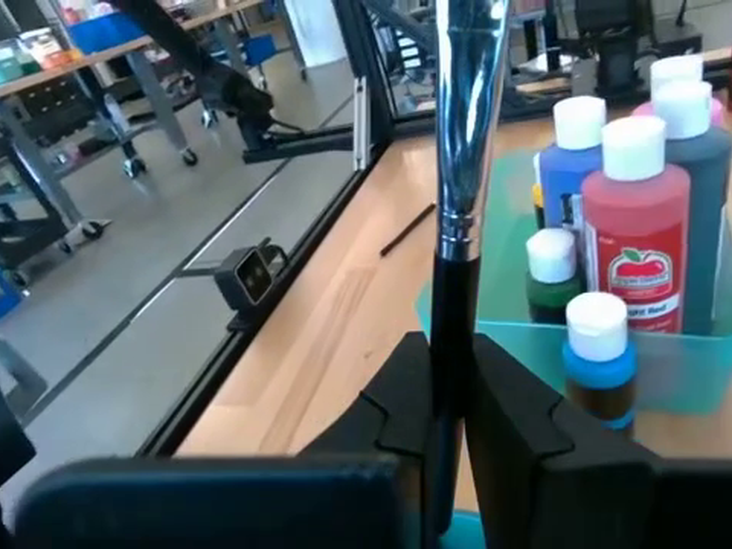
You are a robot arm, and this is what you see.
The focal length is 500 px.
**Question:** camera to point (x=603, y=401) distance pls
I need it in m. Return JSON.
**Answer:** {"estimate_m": 0.234}

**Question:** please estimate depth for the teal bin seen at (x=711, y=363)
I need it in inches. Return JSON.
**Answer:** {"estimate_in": 9.4}

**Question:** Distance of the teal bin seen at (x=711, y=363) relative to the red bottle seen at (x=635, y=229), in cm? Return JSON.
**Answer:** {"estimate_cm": 8.3}

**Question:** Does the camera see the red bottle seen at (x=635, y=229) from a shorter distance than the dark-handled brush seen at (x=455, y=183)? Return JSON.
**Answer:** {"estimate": false}

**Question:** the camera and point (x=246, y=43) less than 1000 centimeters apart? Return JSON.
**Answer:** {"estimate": true}

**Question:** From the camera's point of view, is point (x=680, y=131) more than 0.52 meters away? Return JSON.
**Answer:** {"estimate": false}

